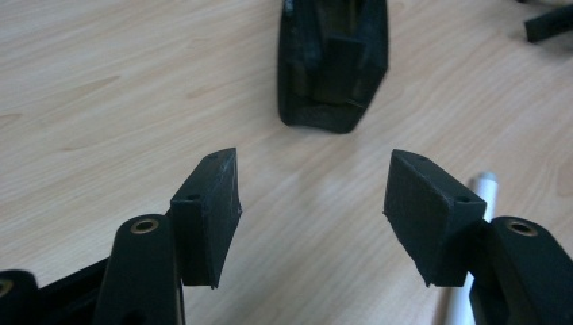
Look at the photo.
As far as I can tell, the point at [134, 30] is 27.3 cm from the camera.
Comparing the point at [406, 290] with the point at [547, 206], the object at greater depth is the point at [547, 206].
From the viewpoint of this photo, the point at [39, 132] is 20.4 cm away.
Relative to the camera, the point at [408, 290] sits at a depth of 15.9 cm.
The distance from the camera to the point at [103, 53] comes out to 25.3 cm.
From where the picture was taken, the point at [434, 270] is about 7.7 cm away.
